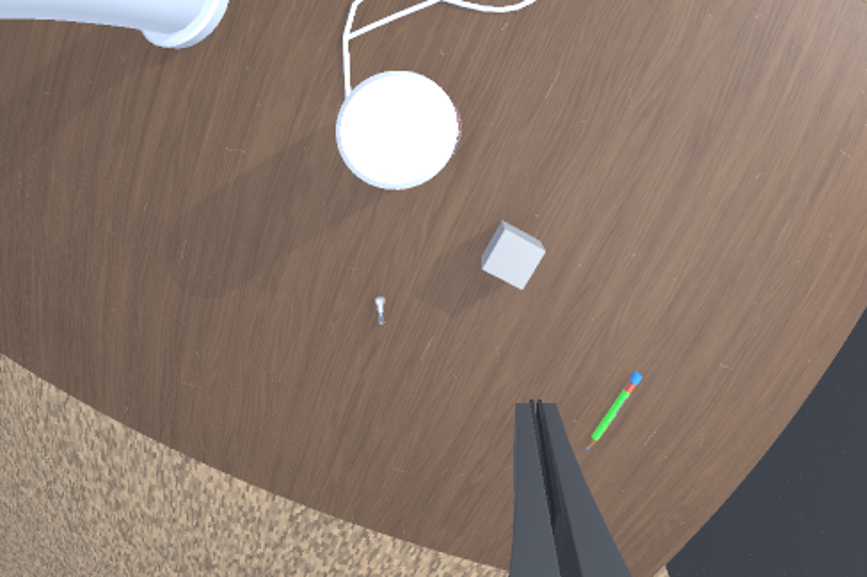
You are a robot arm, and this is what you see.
- Is the gripper lined up with the block at (x=512, y=254) to within 2.7 centimetres? Write 1 for yes and 0 for no.
- 0
- So is the pencil at (x=615, y=407) left of the fingers, or right of them?
- Right.
- How far past the fingertips, in the pointing direction, is the can at (x=397, y=130)?
- 19.8 centimetres.
- The can at (x=397, y=130) — how much sideways and how much up or down to line up?
- 6.3 centimetres left, then 6.3 centimetres up.
